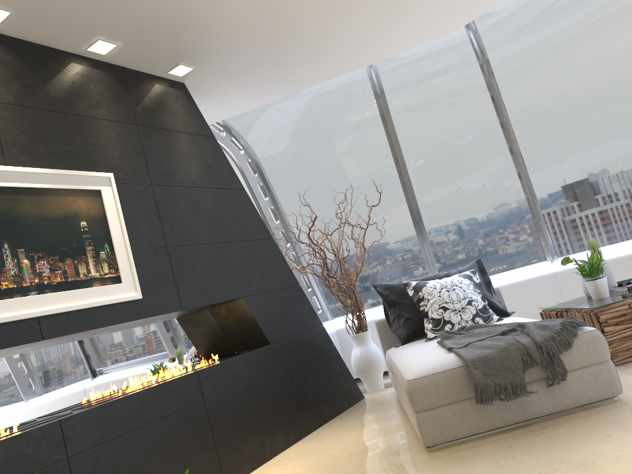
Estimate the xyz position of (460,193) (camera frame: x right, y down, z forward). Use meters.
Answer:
(1.62, -0.49, 6.14)

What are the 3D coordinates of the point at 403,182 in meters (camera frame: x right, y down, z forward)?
(0.99, -0.62, 6.17)

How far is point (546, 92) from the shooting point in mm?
5538

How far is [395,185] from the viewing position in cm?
622

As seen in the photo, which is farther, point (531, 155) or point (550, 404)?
point (531, 155)

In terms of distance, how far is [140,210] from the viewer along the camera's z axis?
3.55m

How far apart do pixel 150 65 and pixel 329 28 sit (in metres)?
1.33

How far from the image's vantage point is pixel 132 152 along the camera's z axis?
3.63 metres

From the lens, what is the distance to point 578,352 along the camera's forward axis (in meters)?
3.06

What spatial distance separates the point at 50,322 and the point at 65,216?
61cm

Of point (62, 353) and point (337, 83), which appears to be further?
point (337, 83)

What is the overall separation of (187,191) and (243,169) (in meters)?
2.23

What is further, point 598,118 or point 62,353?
point 598,118

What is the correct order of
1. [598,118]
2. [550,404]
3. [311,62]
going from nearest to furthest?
[550,404], [311,62], [598,118]

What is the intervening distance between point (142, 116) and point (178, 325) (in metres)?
1.51

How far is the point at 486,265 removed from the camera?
6282 mm

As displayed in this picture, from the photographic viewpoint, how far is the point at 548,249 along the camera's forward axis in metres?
5.88

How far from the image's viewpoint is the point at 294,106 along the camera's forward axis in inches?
235

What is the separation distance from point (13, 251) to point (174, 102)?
180cm

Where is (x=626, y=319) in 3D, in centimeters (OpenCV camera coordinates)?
(217, 58, 382)

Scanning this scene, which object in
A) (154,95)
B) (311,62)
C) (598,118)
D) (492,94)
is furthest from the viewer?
(492,94)

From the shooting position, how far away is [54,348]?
3.19 metres

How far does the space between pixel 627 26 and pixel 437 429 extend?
410 centimetres
